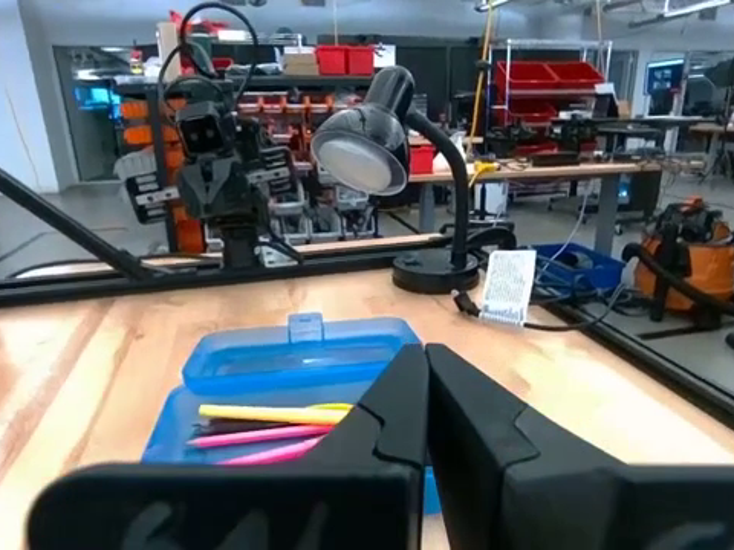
Tell me the distance from the viewpoint to pixel column 89, row 321. [metres] Return JSON.
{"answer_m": 0.60}
Tell me the distance from the viewpoint to pixel column 724, row 98. [metres] Return JSON.
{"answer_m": 4.35}
Tell me the distance from the viewpoint to pixel column 722, row 32. [metres] Return JSON.
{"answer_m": 4.44}
Tell me the distance from the viewpoint to pixel column 355, row 352. [metres] Return JSON.
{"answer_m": 0.51}
Tell me the distance from the viewpoint to pixel column 684, row 100. [metres] Return JSON.
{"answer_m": 4.28}
Tell me the distance from the viewpoint to pixel column 652, row 139. [metres] Return JSON.
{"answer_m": 3.14}
